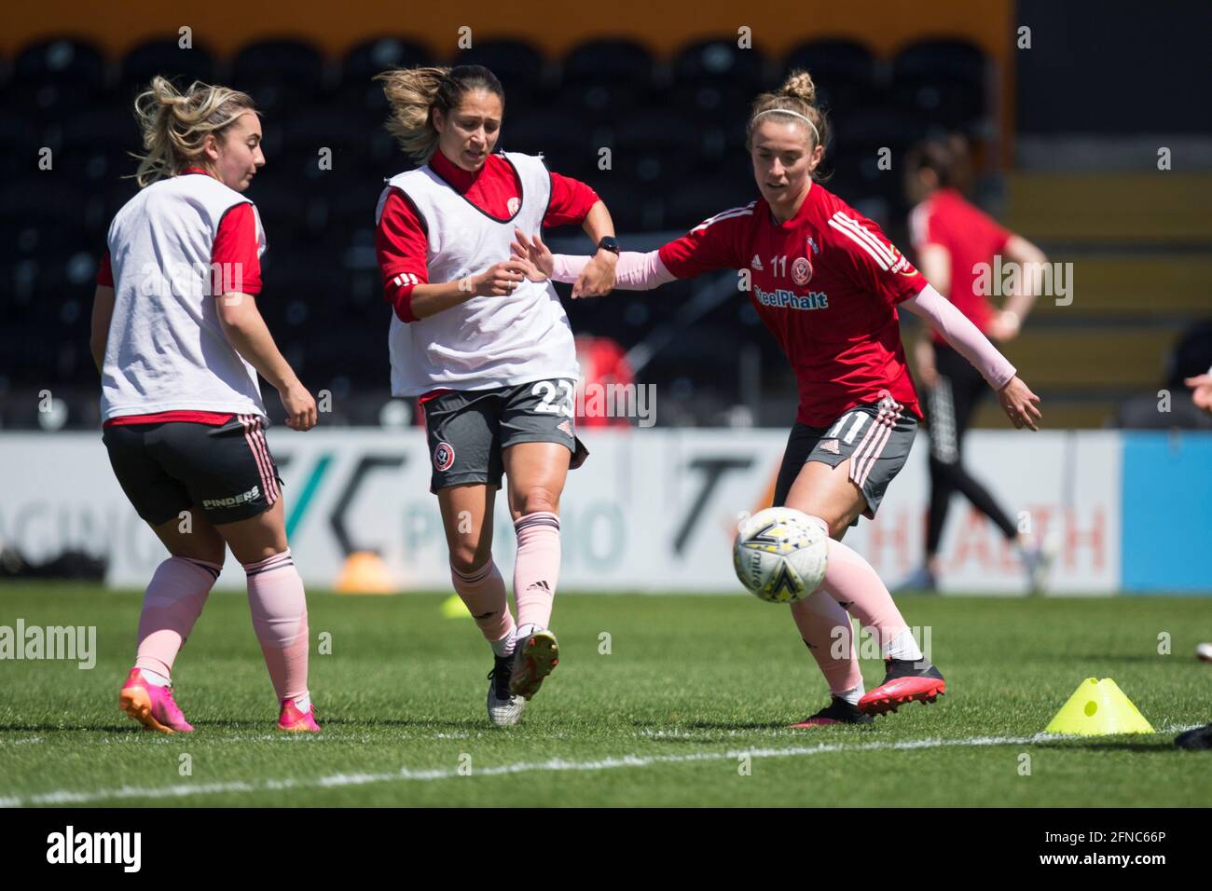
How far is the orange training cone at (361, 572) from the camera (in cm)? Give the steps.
Opposite edges: (335, 582), (394, 582)
Real span ~ 38.1 cm
Span in pixels = 394 - 335 = 59 px
Focal length ~ 1830 px
Distance from the camera = focal length * real span / span in pixels = 1830 * 38.1 / 59 = 1181.7 cm
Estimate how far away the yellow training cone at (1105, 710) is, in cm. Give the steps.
Opposite edges: (1044, 729), (1154, 729)
Real span ~ 32.1 cm
Span in pixels = 1154 - 1044 = 110 px
Distance from the camera = focal length * real span / span in pixels = 1830 * 32.1 / 110 = 534.0 cm
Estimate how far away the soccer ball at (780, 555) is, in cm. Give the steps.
Opposite edges: (780, 507), (780, 604)
Real span ~ 27.1 cm
Span in pixels = 604 - 507 = 97 px
Distance from the camera = focal length * real span / span in pixels = 1830 * 27.1 / 97 = 511.3 cm
